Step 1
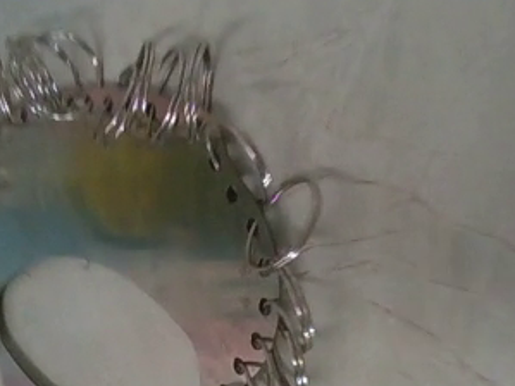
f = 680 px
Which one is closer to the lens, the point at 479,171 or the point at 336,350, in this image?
point at 479,171
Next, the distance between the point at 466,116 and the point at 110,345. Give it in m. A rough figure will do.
0.13
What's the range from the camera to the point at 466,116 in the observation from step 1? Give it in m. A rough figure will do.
0.12
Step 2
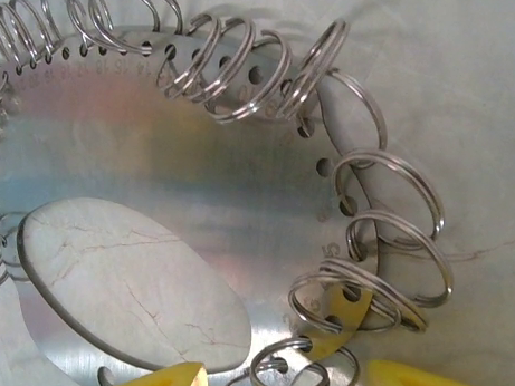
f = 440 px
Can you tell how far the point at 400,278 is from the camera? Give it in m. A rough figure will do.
0.09
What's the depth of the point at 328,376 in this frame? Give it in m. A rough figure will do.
0.10
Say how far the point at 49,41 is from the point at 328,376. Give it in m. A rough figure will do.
0.14
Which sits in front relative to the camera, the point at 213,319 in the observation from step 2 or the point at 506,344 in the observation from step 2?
point at 506,344 in the observation from step 2
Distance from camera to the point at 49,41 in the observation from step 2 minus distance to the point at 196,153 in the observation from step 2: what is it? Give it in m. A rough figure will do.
0.04
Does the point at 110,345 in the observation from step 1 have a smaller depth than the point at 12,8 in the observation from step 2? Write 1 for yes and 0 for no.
0
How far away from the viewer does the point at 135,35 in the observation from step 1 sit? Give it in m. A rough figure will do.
0.19
